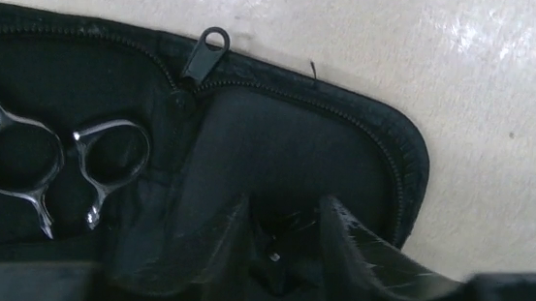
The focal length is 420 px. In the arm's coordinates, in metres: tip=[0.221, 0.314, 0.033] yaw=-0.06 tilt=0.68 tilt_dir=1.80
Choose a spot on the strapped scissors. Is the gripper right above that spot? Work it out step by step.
Strapped scissors: pixel (5, 119)
Going straight down, the gripper lands at: (292, 200)
Gap right in the picture: about -0.093 m
Gap up in the picture: about 0.031 m
Picture right, in the arm's axes = (cos(yaw), sin(yaw)) = (cos(-0.06), sin(-0.06)) = (0.998, -0.060)
Picture up, in the arm's axes = (-sin(yaw), cos(yaw)) = (0.060, 0.998)
Move = gap right * picture right + gap up * picture up = -0.093 * (0.998, -0.060) + 0.031 * (0.060, 0.998) = (-0.091, 0.037) m
Goal = tip + move = (0.221, 0.314) + (-0.091, 0.037) = (0.130, 0.351) m
Length of the move = sqrt((-0.091)^2 + 0.037^2) = 0.098 m
Lined up (within 0.02 m)? 0.098 >= 0.02, so no
